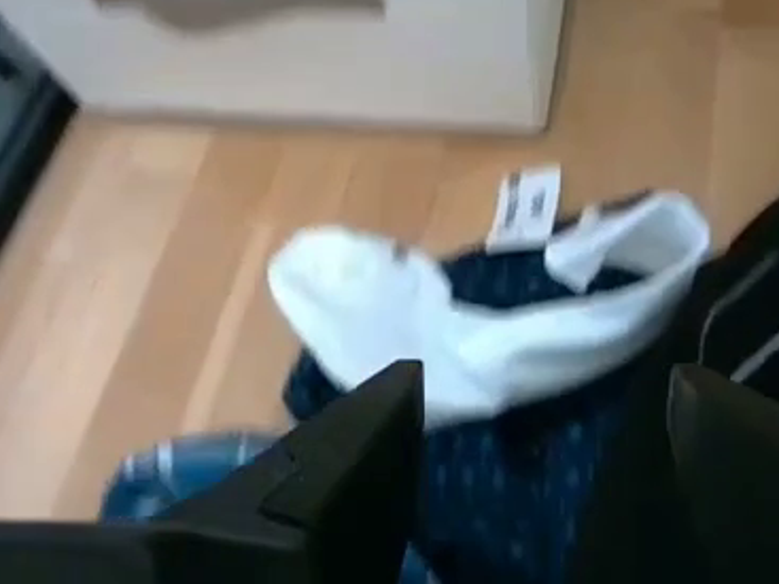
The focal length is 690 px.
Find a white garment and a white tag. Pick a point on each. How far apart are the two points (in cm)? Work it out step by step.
White garment: pixel (361, 294), depth ≈ 31.9 cm
White tag: pixel (527, 204), depth ≈ 35.2 cm
Offset across the image ≈ 9.1 cm
Depth offset = 35.2 - 31.9 = 3.3 cm
Straight-line distance = sqrt(offset across the image^2 + depth offset^2) = sqrt(9.1^2 + 3.3^2) = 9.7 cm
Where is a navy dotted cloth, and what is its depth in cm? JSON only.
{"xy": [512, 461], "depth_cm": 26.6}
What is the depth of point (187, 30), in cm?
33.3
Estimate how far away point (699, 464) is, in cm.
9.1
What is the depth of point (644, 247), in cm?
26.5
